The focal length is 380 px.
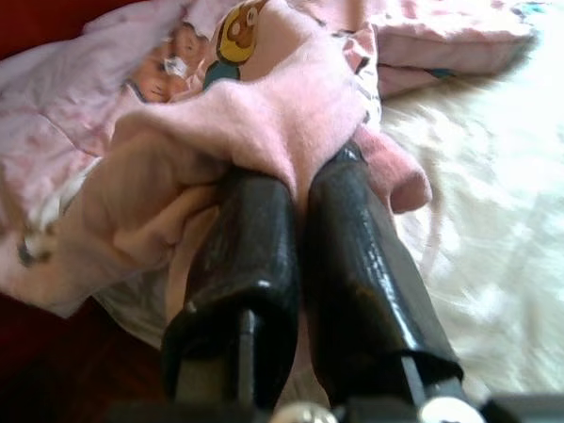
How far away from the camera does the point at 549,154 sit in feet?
1.54

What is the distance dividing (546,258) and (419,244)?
0.419 ft

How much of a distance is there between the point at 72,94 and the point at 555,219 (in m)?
0.62

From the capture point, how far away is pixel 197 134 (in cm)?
7.9

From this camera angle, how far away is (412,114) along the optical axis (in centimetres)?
54.3

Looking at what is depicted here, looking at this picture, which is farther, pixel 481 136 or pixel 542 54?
pixel 542 54

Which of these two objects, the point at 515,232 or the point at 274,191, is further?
the point at 515,232

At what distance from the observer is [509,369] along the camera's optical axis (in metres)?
0.34

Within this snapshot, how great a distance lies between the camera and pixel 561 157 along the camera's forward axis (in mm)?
463

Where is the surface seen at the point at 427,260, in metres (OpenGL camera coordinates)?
(0.157, -0.053, -0.409)

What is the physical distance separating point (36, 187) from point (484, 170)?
0.54m

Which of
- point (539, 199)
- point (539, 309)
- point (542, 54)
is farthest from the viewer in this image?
point (542, 54)

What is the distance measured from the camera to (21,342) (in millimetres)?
793

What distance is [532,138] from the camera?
19.38 inches

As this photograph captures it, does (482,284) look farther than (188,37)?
No

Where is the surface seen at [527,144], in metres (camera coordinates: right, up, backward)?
(0.319, 0.087, -0.486)

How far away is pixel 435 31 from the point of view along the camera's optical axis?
544 mm

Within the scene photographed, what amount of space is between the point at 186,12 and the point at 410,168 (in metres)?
0.69

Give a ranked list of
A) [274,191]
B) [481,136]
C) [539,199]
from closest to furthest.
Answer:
[274,191], [539,199], [481,136]

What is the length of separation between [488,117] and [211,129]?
55.4cm

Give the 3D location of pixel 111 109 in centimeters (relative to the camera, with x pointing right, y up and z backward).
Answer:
(-21.4, 12.7, -46.5)

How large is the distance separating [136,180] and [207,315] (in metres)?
0.04

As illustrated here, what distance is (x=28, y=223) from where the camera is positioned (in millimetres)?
415
